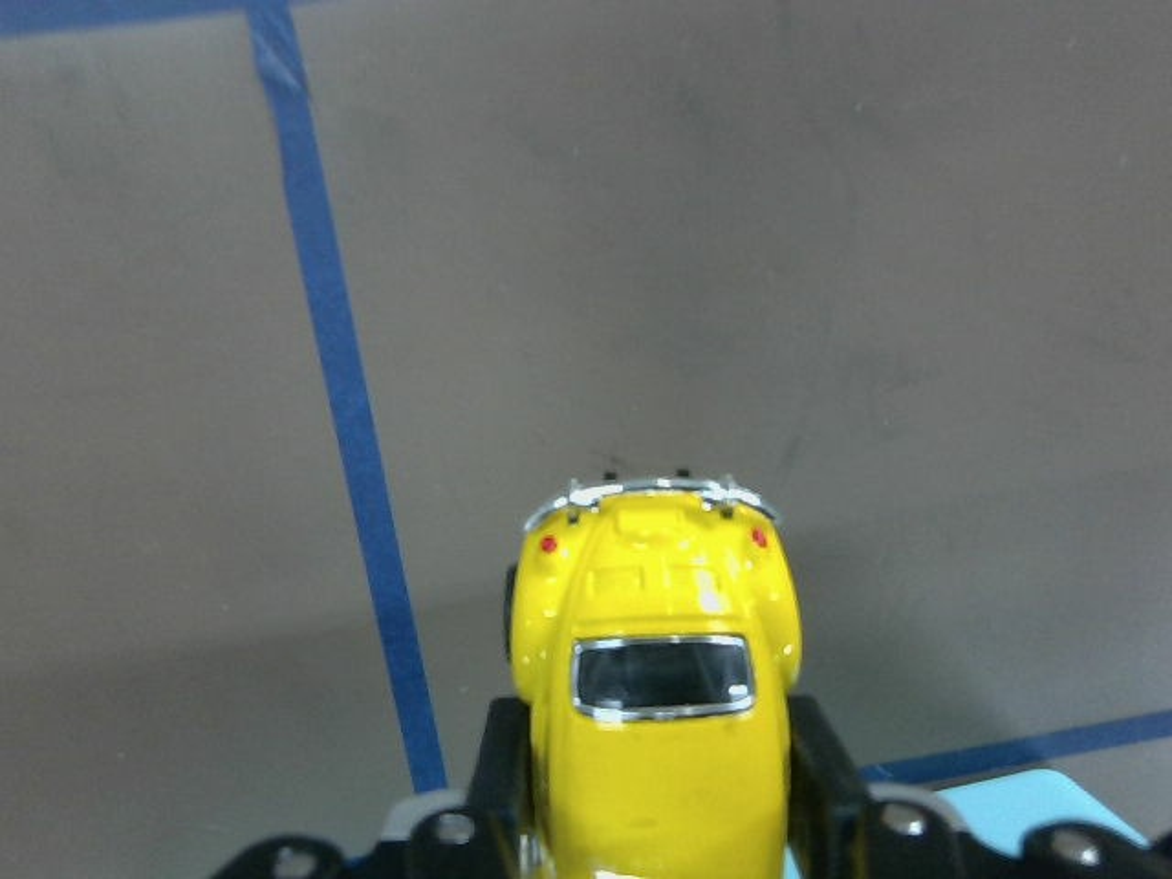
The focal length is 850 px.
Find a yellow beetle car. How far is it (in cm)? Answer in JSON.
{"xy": [652, 636], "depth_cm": 12.2}
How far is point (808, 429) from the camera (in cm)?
25.0
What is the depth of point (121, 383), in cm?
23.1
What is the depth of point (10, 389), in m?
0.229
